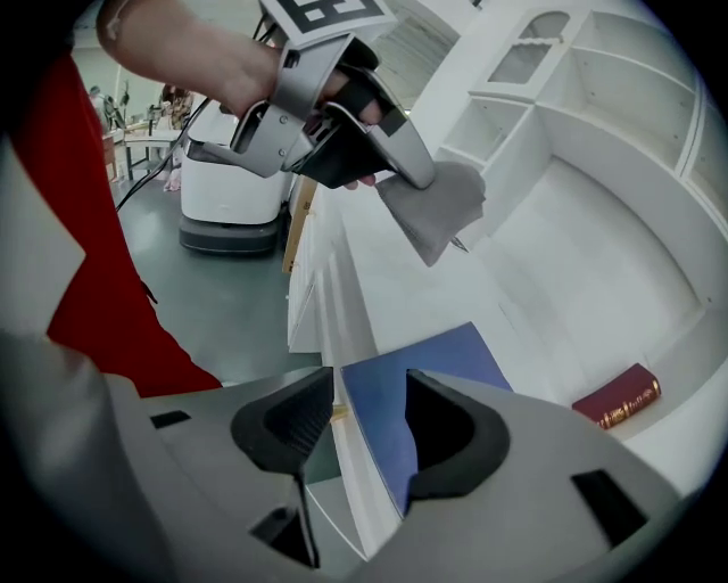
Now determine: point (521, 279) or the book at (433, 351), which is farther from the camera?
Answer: point (521, 279)
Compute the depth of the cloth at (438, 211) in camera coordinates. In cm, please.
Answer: around 14.6 centimeters
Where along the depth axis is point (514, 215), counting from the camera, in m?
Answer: around 0.506 meters
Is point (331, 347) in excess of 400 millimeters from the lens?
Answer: no
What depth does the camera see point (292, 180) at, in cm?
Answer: around 107.5 centimeters
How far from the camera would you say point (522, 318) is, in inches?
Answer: around 14.5 inches
